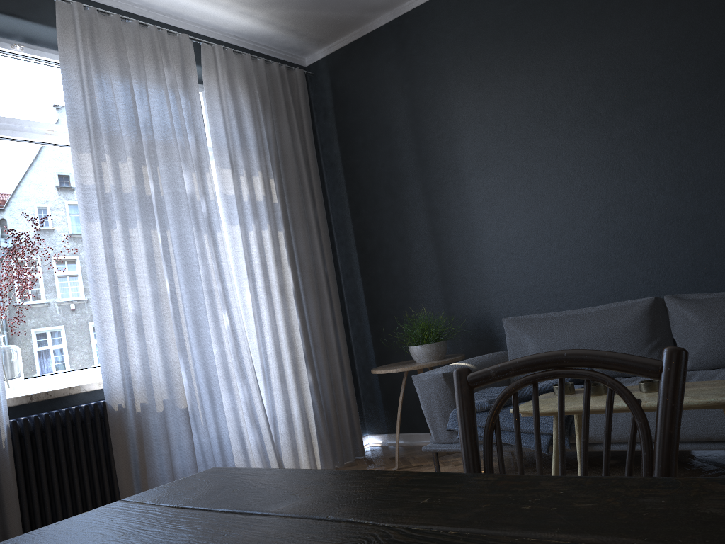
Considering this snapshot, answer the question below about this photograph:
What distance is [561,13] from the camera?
143 inches

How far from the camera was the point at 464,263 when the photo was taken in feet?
13.5

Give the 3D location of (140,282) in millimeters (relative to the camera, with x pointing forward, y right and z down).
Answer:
(3224, -1140, 1)

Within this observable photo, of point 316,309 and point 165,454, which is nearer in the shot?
point 165,454

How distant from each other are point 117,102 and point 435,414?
7.72 feet

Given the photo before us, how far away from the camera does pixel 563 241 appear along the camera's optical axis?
12.1ft

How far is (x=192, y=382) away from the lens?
3.34 m

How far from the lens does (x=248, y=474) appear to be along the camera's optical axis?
33.4 inches

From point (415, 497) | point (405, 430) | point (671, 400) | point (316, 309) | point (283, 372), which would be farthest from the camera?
point (405, 430)

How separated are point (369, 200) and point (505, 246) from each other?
3.71 ft

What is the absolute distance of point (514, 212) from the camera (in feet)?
12.7

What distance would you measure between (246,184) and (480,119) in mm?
1542

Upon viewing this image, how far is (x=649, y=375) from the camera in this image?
2.54 feet

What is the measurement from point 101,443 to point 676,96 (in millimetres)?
3378

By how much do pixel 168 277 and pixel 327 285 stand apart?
1.24 m

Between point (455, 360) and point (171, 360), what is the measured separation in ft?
5.29

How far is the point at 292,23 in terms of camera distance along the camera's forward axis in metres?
4.29

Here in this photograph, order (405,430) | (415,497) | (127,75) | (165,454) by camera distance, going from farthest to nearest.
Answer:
(405,430) → (127,75) → (165,454) → (415,497)

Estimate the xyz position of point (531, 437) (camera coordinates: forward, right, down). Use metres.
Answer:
(2.80, 0.75, 0.69)

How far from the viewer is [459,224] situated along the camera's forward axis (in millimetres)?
4126

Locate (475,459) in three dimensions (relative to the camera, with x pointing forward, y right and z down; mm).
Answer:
(883, 159, 249)

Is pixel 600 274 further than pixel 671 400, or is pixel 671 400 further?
pixel 600 274

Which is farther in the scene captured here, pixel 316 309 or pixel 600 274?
pixel 316 309
